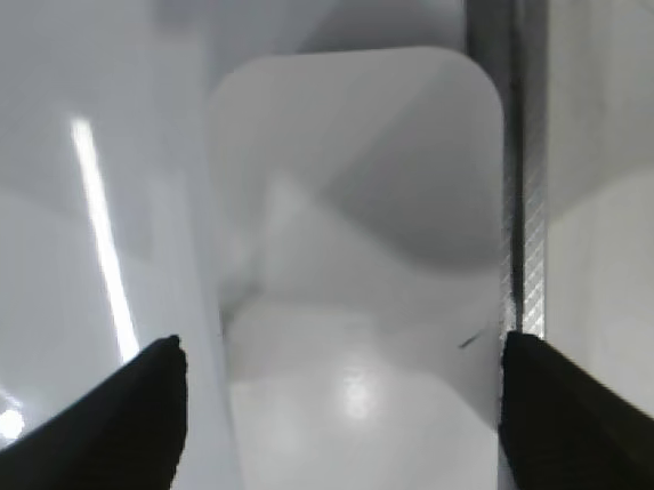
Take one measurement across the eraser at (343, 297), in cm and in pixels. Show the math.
Actual span ≈ 5.9 cm
Edge pixels: (220, 297), (500, 297)
Span in the image = 500 - 220 = 280 px
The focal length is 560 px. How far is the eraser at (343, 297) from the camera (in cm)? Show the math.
Depth = focal length · actual span / span in the image = 560 · 5.9 / 280 = 11.8 cm
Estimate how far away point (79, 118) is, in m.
0.153
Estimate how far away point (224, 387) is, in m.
0.171
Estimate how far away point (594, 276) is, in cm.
15.3
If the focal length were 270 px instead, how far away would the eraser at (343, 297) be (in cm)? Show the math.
Depth = focal length · actual span / span in the image = 270 · 5.9 / 280 = 5.7 cm
